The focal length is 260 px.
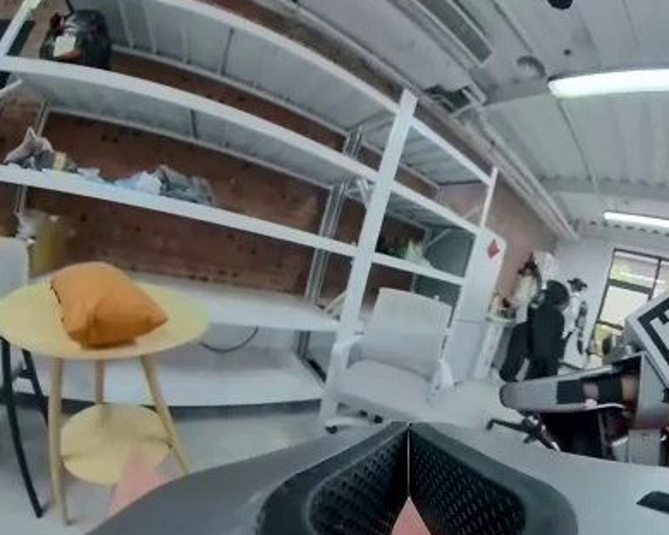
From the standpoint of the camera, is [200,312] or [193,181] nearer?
[200,312]

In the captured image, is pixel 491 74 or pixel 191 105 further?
pixel 491 74

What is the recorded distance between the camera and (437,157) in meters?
1.744

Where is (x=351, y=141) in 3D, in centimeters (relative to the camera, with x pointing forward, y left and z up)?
(189.8, -10.0, 94.6)

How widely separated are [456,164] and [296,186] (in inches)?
46.09

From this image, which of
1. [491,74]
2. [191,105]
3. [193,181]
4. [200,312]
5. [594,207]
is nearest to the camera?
[200,312]

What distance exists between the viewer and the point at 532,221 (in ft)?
11.320

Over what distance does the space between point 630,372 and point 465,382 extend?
2.657m

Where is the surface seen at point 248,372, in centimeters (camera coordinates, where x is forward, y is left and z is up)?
(149.0, 52.9, -60.6)

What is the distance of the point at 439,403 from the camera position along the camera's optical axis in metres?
1.129

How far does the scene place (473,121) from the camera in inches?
82.75

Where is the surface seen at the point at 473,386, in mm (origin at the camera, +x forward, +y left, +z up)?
(2213, -1382, -1218)

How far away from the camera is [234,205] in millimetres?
1713

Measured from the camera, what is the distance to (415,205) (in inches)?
68.12

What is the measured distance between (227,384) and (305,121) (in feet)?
5.701

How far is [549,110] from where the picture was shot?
5.932 ft

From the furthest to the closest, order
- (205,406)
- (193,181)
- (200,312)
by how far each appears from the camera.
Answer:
(205,406), (193,181), (200,312)

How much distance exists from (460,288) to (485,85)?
77.08 inches

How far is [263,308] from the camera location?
1.423m

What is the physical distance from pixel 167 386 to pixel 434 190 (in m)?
2.525

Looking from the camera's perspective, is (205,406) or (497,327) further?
(497,327)

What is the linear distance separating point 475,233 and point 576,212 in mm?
3656

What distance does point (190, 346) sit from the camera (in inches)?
64.12
